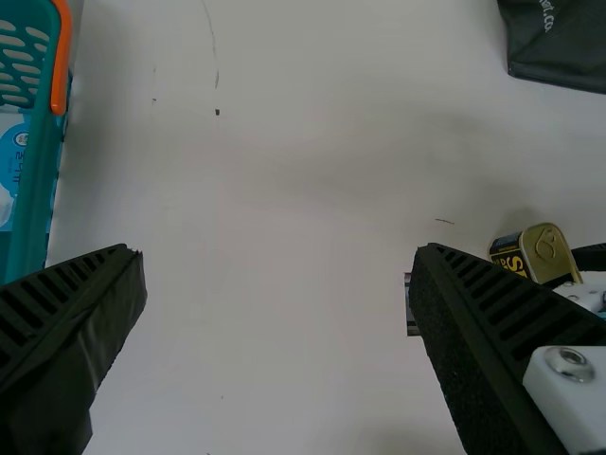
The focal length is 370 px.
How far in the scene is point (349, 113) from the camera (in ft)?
1.292

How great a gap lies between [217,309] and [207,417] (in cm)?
8.5

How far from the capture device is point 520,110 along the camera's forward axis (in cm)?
44.8

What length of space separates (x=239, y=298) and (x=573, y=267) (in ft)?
1.038

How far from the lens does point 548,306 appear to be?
0.081 m

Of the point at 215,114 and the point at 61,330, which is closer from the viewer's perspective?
the point at 61,330

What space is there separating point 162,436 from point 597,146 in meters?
0.574

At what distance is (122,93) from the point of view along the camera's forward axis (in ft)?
1.117

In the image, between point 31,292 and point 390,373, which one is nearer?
point 31,292

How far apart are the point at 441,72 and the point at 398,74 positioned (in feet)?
0.192

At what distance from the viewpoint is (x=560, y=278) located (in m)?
0.347

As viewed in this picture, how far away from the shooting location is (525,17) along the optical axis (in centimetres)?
43.8

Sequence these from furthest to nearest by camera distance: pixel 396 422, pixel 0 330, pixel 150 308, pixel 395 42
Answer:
pixel 395 42
pixel 396 422
pixel 150 308
pixel 0 330

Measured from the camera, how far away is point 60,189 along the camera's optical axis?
0.309m

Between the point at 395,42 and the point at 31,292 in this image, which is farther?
the point at 395,42

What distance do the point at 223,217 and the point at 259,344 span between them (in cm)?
11.6

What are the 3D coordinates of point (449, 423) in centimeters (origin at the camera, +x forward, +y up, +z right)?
(34.2, -18.8, 13.7)

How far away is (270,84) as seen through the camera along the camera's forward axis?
0.379 metres

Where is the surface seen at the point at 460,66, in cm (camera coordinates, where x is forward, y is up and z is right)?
(44.4, 18.8, 19.1)

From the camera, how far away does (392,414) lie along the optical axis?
332mm

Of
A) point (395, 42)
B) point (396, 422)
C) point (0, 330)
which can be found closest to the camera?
point (0, 330)

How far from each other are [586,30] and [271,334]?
48.8 centimetres

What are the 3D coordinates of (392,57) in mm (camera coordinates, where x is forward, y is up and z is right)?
(425, 190, 103)
